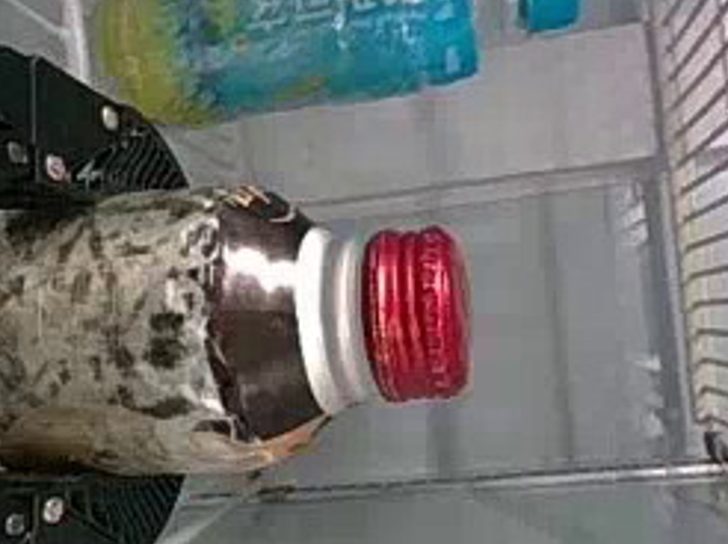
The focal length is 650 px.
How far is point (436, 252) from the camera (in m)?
0.14
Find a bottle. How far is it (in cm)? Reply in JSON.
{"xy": [134, 338], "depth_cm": 13.1}
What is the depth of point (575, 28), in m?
0.41
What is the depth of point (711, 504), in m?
0.32
